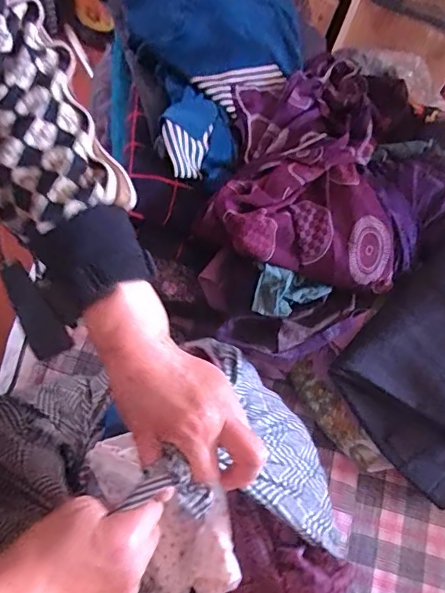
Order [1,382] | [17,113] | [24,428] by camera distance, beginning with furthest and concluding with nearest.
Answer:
[1,382] → [24,428] → [17,113]

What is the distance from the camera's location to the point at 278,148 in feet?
2.350

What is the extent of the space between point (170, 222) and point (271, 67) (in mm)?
305

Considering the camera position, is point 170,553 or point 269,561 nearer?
point 269,561

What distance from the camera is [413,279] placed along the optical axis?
2.317ft

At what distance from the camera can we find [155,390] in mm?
339

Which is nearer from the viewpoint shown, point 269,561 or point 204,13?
point 269,561

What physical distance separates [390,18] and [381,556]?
166.5 centimetres

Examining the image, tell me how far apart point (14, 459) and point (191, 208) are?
1.258 ft

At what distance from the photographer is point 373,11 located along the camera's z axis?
68.85 inches

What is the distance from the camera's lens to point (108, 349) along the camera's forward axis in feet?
1.138

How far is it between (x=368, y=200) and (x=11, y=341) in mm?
551

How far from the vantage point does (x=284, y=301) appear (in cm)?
66.0

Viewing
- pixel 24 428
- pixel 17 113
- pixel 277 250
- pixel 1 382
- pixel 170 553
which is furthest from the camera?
pixel 1 382

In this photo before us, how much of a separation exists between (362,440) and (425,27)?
58.04 inches

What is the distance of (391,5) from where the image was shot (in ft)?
5.487

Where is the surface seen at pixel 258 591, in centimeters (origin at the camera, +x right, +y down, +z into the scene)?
(3.3, 26.9, 41.4)

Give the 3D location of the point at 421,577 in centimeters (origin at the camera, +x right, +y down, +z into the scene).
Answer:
(28.9, 40.7, 65.4)

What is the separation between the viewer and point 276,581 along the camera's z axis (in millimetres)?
402

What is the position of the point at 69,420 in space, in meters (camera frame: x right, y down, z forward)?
(-0.170, 0.141, 0.542)

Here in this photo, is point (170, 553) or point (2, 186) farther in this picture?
point (170, 553)

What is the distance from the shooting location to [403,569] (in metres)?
0.656

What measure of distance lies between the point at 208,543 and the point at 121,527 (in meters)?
0.142
